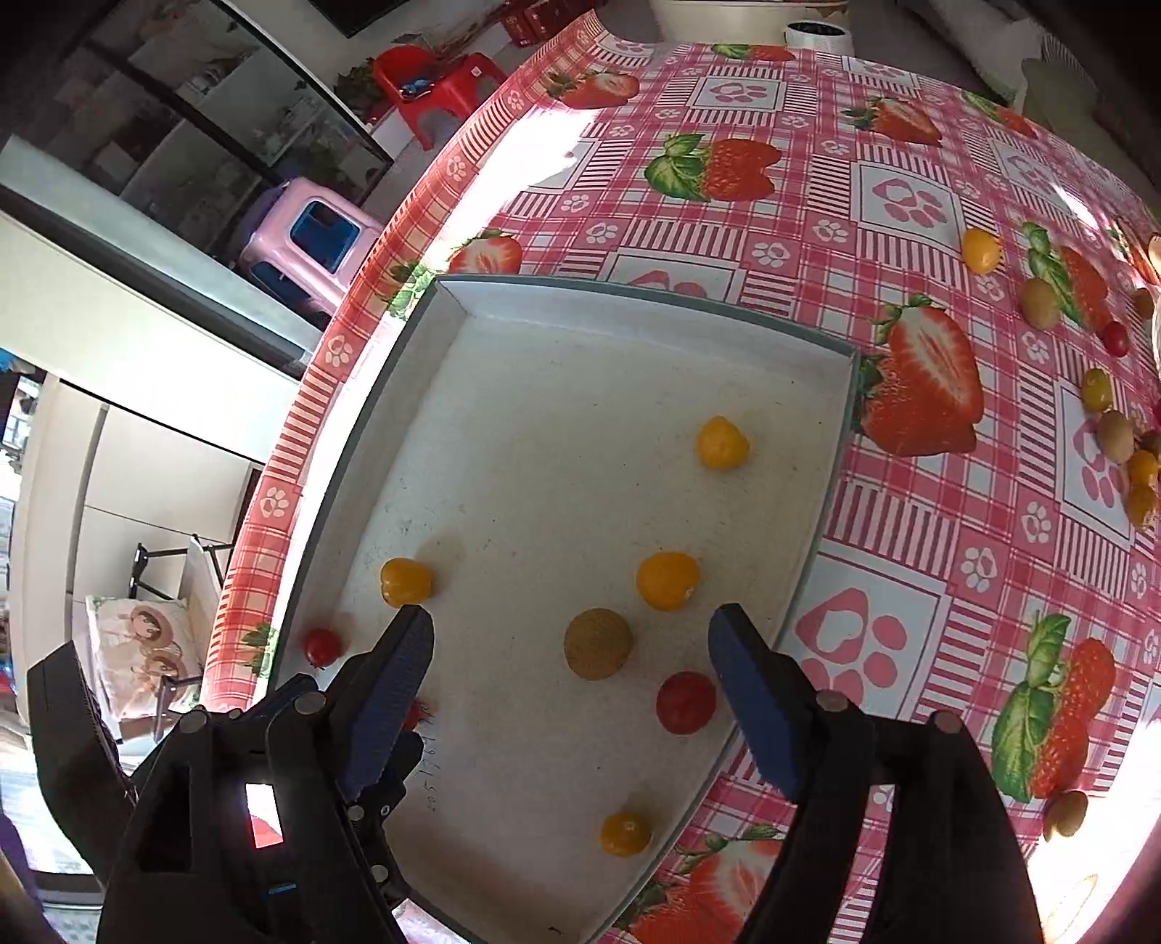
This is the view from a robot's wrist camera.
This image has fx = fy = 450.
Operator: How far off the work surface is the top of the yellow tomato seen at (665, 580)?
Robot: 2.0 centimetres
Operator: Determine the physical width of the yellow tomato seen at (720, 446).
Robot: 2.0 centimetres
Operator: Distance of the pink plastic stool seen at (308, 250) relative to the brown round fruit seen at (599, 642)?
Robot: 145.8 centimetres
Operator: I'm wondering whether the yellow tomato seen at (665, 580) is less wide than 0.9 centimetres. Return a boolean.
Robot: false
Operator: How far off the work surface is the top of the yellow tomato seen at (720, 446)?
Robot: 2.0 centimetres
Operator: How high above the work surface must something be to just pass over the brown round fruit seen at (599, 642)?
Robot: 2.4 centimetres
